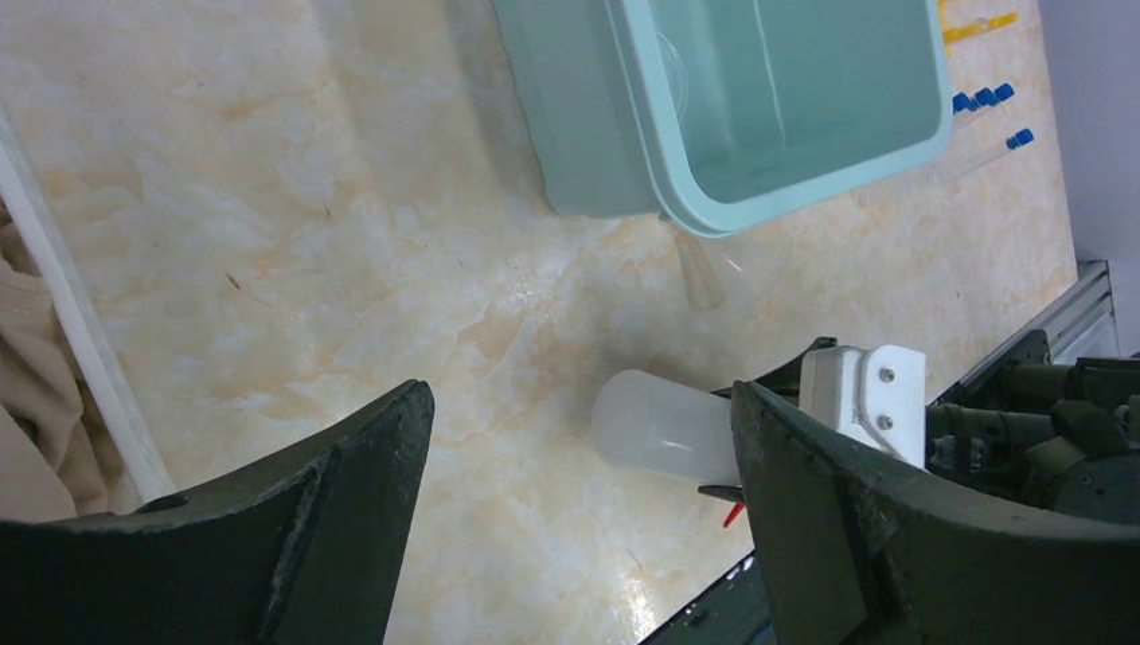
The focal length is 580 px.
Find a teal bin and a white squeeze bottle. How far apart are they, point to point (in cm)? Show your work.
Teal bin: pixel (722, 110), depth ≈ 42.3 cm
White squeeze bottle: pixel (663, 426), depth ≈ 34.3 cm
Offset across the image ≈ 22.3 cm
Depth offset = 42.3 - 34.3 = 8.0 cm
Distance = √(offset across the image² + depth offset²) = √(22.3² + 8.0²) = 23.7 cm
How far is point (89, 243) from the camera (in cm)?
24.7
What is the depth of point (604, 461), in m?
0.383
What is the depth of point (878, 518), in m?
0.075
